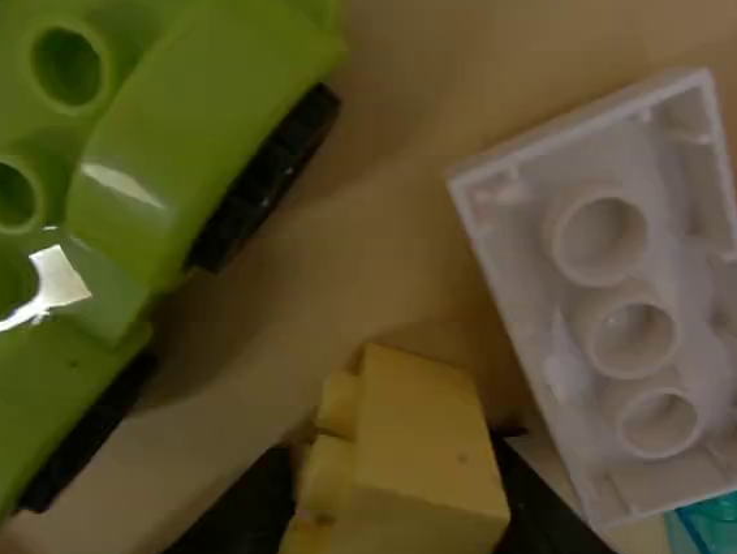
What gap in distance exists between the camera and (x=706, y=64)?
0.225ft

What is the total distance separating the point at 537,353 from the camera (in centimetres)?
7.1

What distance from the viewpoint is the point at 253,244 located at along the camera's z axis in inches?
3.24

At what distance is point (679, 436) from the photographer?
75 millimetres

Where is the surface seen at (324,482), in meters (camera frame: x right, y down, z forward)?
(-0.006, 0.026, 0.065)

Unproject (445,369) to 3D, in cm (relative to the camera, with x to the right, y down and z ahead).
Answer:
(1.3, 1.6, 8.6)

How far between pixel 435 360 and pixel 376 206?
0.029 metres

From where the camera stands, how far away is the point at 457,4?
68mm

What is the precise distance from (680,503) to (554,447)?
0.070ft

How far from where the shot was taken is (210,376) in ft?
0.301

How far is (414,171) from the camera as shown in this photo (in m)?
0.077

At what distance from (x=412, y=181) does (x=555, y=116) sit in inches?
0.89

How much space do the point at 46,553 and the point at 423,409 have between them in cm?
9.6

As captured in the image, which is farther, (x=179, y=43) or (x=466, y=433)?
(x=466, y=433)

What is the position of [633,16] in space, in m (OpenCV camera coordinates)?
(0.036, -0.035, 0.067)

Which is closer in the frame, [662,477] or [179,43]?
[179,43]

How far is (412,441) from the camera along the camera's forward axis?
0.069m

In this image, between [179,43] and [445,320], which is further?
[445,320]

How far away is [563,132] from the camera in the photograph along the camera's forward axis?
61mm

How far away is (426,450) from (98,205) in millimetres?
49

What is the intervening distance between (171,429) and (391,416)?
48mm
